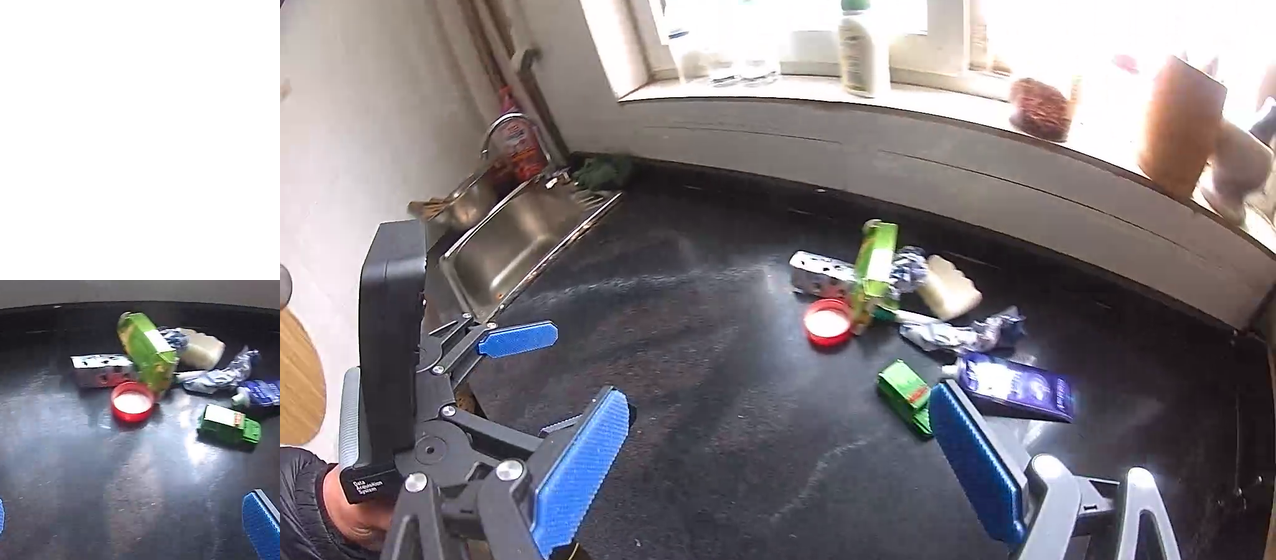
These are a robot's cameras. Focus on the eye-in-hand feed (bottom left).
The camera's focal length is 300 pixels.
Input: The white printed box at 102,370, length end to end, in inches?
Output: around 3.1 inches
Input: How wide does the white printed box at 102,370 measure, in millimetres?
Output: around 45 millimetres
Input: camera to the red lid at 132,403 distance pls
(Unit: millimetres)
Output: around 366 millimetres
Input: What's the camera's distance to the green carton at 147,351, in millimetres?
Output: around 363 millimetres
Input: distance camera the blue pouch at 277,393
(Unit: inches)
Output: around 14.7 inches
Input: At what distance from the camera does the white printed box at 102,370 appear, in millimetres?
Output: around 376 millimetres
